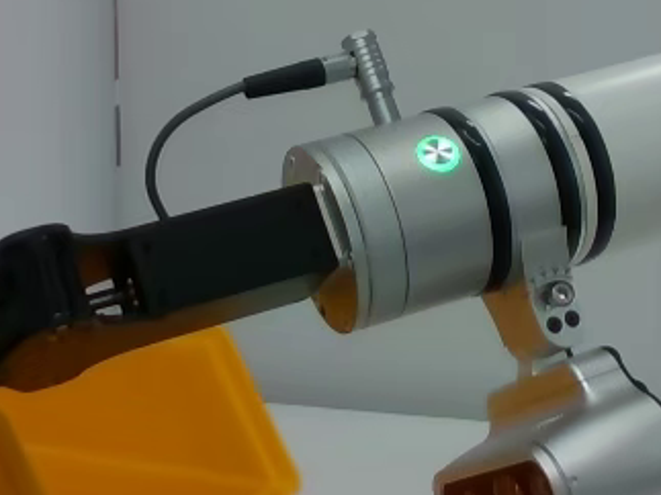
More than 95 centimeters between the camera and the surface at (x=625, y=111)?
A. Yes
B. No
-> B
the depth at the surface at (x=219, y=54)?
A. 49.6 centimeters
B. 86.7 centimeters
-> B
Next, the distance between the surface at (x=457, y=367) and the surface at (x=156, y=33).
A. 10.8 centimeters
B. 31.5 centimeters
C. 18.4 centimeters
-> B
Pick the farther one: the surface at (x=156, y=33) or the surface at (x=93, y=422).
A. the surface at (x=93, y=422)
B. the surface at (x=156, y=33)
-> B
What's the distance from my viewpoint to the surface at (x=582, y=283)?
A. 81.3 centimeters
B. 114.2 centimeters
-> A
Can you tell how far the surface at (x=457, y=367) is from the camera?
A. 43.2 centimeters
B. 11.3 centimeters
C. 84.5 centimeters
D. 22.1 centimeters
-> C
distance camera the surface at (x=189, y=27)
A. 87.1 centimeters
B. 416.4 centimeters
C. 190.4 centimeters
D. 39.8 centimeters
-> A
For the log: distance between the surface at (x=189, y=27) and the surface at (x=93, y=422)?
A. 25.3 centimeters
B. 41.0 centimeters
-> B
